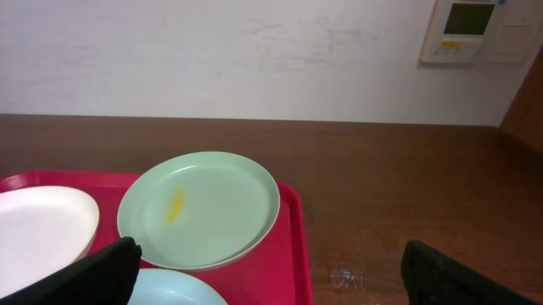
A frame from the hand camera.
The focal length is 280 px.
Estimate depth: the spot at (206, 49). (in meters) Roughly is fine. 0.55 meters
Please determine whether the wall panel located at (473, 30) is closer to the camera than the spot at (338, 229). no
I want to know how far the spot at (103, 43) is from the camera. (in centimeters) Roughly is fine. 54 centimeters
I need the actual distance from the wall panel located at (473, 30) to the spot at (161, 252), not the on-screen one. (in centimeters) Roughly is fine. 66 centimeters
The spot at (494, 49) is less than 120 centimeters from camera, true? yes
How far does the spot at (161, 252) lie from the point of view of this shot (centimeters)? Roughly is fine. 29 centimeters
